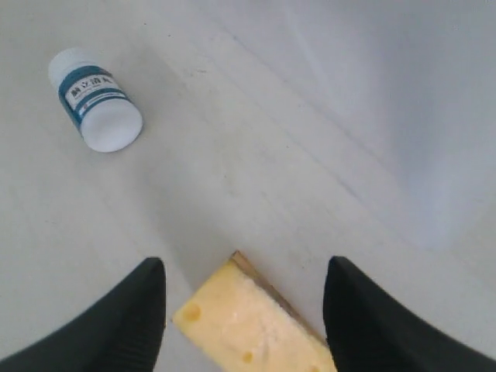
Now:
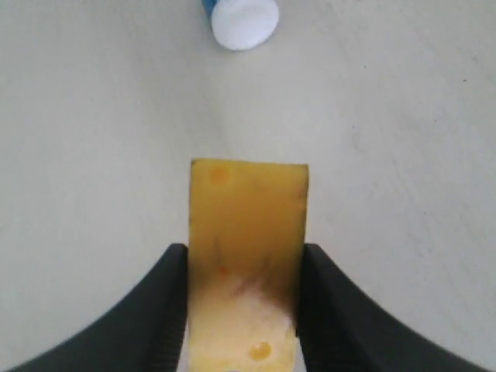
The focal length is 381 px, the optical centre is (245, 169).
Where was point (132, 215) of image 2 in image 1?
[71, 299]
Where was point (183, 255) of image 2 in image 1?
on the gripper
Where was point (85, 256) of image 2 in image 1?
hidden
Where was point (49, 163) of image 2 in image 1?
out of view
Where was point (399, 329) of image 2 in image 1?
on the gripper
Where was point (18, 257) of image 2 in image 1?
out of view
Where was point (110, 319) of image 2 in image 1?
on the gripper
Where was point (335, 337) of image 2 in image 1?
on the gripper
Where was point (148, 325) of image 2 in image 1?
on the gripper
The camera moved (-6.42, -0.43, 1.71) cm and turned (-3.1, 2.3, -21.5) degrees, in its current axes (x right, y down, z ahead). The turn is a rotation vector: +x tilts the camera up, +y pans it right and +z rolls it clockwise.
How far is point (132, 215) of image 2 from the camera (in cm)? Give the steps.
In image 1: (71, 299)
Lens distortion: small
Without the rotation = (71, 299) rotated by (3.1, -2.3, 21.5) degrees = (22, 204)
Shift in x = 22 - 132 = -110 px
Pixels from centre = 22 - 245 = -223 px
Depth = (focal length * move right - pixels from centre * move ahead) / shift = (381 * (-6.42) - (-223) * 1.71) / (-110) = (-2446.02 - (-381.33)) / (-110) = -2064.69 / (-110) = 18.8 cm
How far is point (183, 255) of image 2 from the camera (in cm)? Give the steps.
In image 1: it moves with the camera, so can't triangulate
Depth: about 10.7 cm
